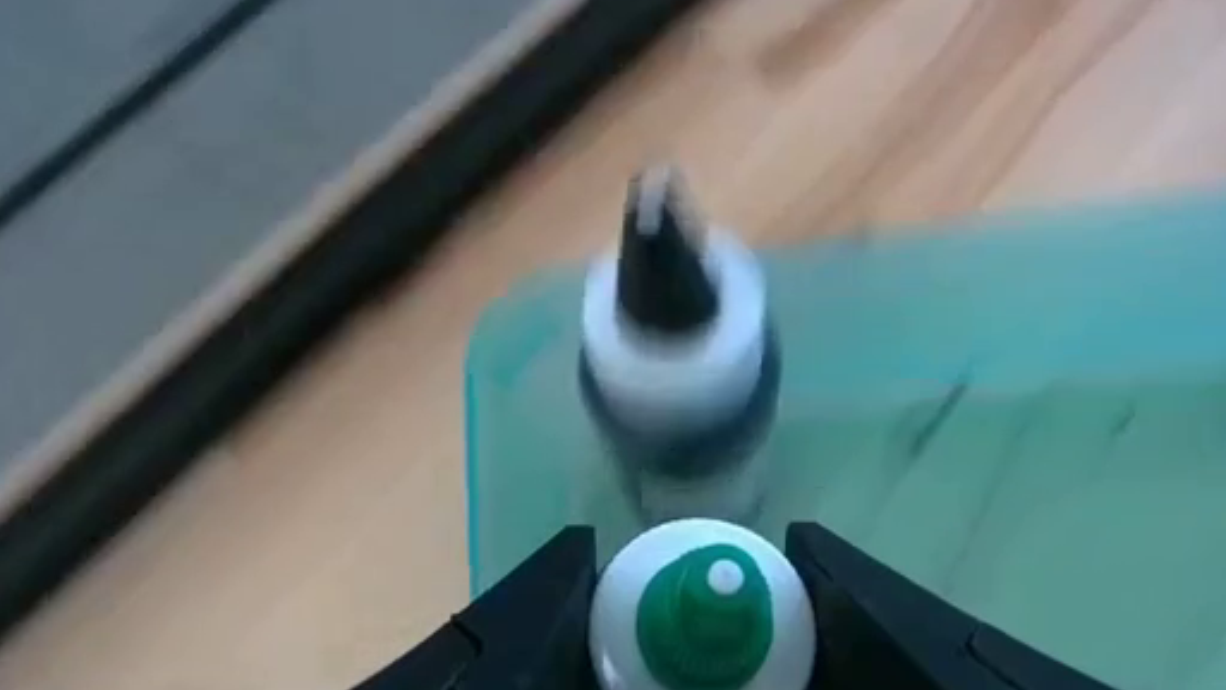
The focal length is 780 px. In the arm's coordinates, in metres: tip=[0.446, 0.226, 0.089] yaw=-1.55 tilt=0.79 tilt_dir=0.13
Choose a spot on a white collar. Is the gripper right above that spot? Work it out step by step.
White collar: pixel (678, 377)
Spot straight below the gripper: (699, 564)
Offset right in the picture ≈ -0.002 m
Offset up in the picture ≈ 0.023 m
Picture right, in the arm's axes = (cos(yaw), sin(yaw)) = (cos(-1.55), sin(-1.55)) = (0.021, -1.000)
Picture up, in the arm's axes = (-sin(yaw), cos(yaw)) = (1.000, 0.021)
Move = offset right * picture right + offset up * picture up = -0.002 * (0.021, -1.000) + 0.023 * (1.000, 0.021) = (0.023, 0.002) m
Target = tip + move = (0.446, 0.226) + (0.023, 0.002) = (0.469, 0.228) m
Length of the move = sqrt(0.023^2 + 0.002^2) = 0.023 m
Lined up (within 0.02 m)? 0.023 >= 0.02, so no
